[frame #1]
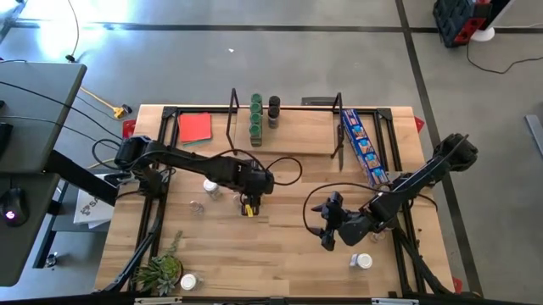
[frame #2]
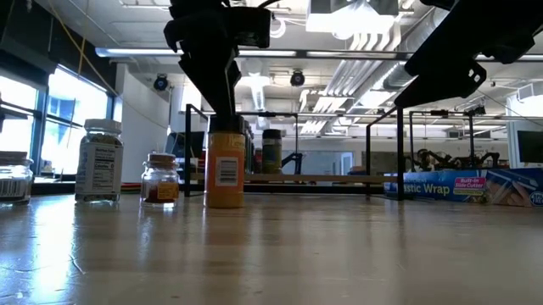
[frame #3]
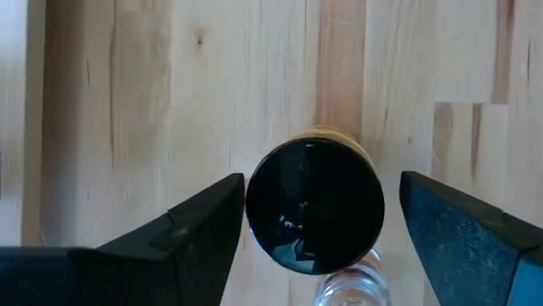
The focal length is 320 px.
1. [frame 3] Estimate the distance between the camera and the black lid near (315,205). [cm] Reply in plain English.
Depth: 11 cm.
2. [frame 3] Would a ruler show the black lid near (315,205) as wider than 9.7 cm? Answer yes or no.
no
